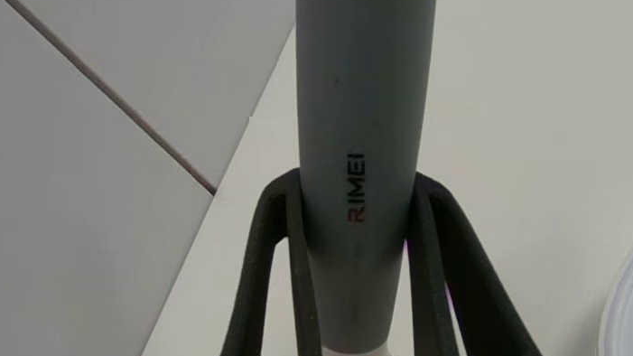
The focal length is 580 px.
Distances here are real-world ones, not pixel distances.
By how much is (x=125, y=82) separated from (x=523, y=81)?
16.5cm

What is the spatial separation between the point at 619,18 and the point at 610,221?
0.311ft

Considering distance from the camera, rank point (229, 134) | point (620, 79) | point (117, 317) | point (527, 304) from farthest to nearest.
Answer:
point (229, 134) → point (117, 317) → point (620, 79) → point (527, 304)

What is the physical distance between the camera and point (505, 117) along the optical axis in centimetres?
23.9

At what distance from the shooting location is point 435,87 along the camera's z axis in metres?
0.266

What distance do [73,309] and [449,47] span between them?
0.200 m

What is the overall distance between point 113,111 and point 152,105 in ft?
0.070

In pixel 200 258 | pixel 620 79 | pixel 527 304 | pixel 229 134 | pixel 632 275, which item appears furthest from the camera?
pixel 229 134

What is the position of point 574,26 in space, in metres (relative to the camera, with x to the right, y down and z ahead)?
(0.108, -0.063, 0.248)

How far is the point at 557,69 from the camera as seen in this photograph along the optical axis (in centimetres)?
24.0

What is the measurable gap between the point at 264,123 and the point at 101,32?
9.8 cm

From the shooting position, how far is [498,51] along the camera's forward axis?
0.261 metres

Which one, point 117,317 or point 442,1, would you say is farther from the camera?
point 442,1

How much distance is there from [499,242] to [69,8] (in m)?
0.183

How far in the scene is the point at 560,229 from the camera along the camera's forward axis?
20.1cm

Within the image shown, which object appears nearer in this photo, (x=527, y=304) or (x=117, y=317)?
(x=527, y=304)

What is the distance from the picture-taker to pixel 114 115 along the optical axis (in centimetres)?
24.0

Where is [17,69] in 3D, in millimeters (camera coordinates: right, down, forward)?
(-107, -39, 210)

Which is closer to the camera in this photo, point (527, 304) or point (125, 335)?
point (527, 304)

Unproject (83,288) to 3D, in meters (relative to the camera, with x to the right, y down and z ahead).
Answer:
(-0.093, 0.045, 0.230)

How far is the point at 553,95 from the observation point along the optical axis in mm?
234

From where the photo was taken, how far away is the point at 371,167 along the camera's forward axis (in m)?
0.103

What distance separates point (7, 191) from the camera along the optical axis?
203mm
